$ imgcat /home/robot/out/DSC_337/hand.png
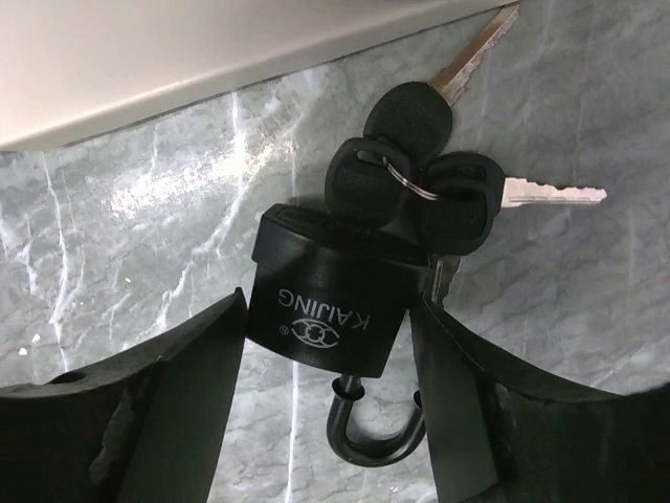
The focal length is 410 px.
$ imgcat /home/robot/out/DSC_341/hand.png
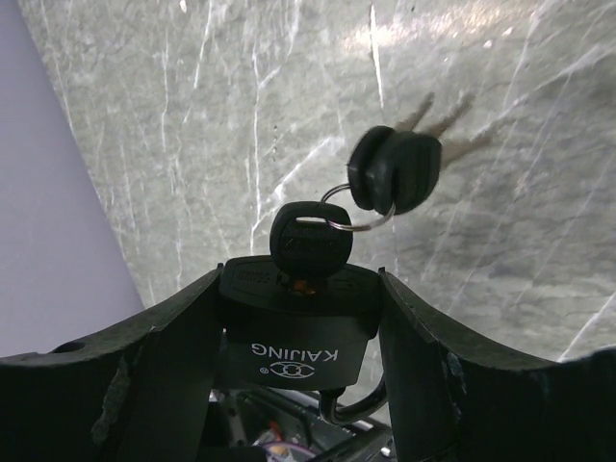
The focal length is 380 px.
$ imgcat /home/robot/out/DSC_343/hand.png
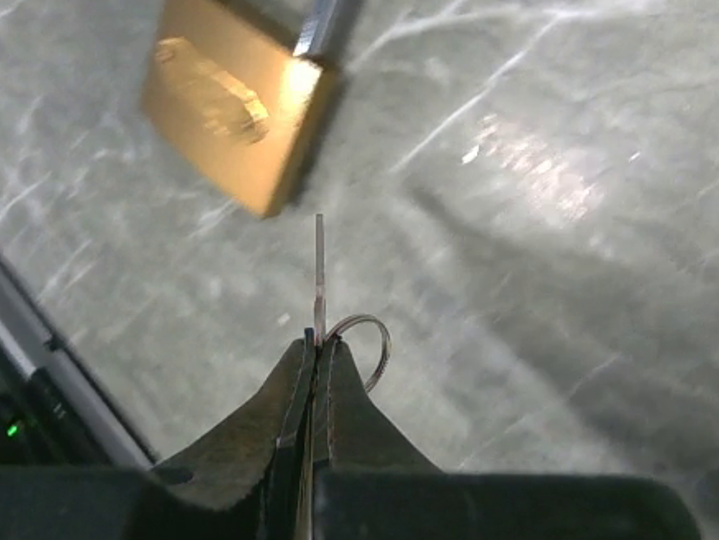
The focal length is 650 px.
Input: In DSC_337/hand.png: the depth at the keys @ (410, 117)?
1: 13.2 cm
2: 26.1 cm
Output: 1
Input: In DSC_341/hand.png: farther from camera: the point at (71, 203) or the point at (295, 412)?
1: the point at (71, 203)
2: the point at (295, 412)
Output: 1
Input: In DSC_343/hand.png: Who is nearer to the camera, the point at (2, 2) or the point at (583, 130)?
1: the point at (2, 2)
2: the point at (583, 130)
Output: 2
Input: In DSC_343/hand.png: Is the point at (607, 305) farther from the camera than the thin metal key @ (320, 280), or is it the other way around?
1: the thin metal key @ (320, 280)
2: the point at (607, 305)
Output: 1
